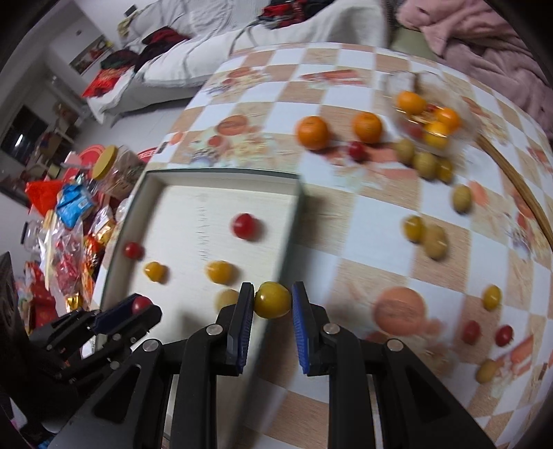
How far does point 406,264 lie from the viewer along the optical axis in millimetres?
158

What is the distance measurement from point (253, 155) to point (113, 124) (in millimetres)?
2905

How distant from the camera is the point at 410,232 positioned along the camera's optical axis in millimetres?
152

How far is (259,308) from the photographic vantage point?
0.11 m

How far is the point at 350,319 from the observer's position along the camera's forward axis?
15.8 cm

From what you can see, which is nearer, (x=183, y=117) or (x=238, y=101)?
(x=238, y=101)

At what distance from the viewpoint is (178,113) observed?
4.390ft

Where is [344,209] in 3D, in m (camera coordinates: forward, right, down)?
(0.190, 0.069, -0.025)

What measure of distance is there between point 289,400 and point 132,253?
0.24 metres

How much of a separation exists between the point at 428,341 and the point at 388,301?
5.8 centimetres

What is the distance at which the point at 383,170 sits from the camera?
0.19m

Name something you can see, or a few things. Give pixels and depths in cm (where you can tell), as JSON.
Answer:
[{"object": "clear bowl", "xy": [460, 114]}, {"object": "yellow cherry tomato", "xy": [272, 299], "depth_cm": 11.0}]

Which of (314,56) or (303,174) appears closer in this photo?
(303,174)

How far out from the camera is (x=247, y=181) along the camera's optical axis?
207mm

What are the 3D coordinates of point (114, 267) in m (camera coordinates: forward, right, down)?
(0.216, -0.200, 0.041)

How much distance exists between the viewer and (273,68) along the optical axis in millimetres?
302

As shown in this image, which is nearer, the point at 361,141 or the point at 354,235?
the point at 354,235

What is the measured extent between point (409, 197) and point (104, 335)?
28.7cm
